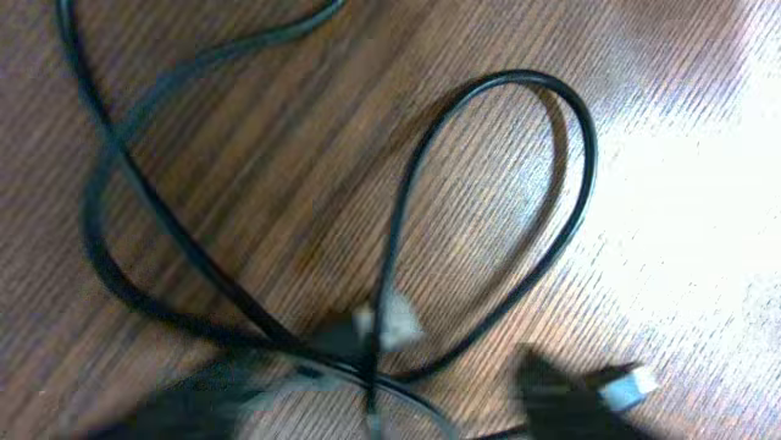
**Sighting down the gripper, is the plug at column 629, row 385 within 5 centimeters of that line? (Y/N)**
N.

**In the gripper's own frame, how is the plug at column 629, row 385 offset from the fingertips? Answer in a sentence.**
The TCP reaches the plug at column 629, row 385 after a tool-frame translation of 0.075 meters to the right, 0.028 meters down and 0.017 meters forward.

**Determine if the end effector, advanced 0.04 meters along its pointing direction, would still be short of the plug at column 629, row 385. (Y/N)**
N.

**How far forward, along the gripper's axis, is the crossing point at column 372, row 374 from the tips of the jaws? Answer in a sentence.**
Ignoring sideways offset, the crossing point at column 372, row 374 is ahead of the fingertips along the approach axis by 0.008 meters.

